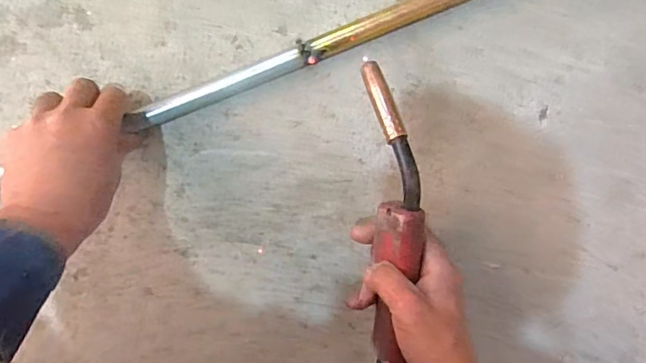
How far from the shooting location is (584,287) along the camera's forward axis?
20.16 inches

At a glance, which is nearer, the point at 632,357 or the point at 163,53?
the point at 163,53

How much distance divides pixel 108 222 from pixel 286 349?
0.709ft

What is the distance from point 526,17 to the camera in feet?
1.524

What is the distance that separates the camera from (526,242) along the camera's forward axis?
0.504m

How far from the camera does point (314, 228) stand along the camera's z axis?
1.619 ft

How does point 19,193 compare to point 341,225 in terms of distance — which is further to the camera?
point 341,225

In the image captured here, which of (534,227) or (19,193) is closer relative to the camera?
(19,193)

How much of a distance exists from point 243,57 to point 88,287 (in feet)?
0.889

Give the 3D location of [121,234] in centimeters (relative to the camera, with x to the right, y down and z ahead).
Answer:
(-19.4, 5.0, 48.5)

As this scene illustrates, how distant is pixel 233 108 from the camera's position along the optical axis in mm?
470

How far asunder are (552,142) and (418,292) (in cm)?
22.1

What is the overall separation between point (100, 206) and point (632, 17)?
1.681ft

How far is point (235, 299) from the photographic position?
1.641 ft

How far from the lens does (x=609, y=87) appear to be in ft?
1.557

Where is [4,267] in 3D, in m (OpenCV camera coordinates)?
(-0.180, 0.049, 0.289)

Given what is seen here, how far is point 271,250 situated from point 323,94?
0.162 meters

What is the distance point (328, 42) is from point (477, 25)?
0.148 m

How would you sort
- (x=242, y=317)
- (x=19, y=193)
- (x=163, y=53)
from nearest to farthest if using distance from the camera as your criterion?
1. (x=19, y=193)
2. (x=163, y=53)
3. (x=242, y=317)

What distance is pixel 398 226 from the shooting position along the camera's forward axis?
0.396 m

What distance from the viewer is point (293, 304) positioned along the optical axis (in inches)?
19.83

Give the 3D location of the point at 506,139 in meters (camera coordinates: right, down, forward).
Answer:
(0.183, -0.042, 0.483)

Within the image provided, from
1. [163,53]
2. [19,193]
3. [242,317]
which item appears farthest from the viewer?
[242,317]
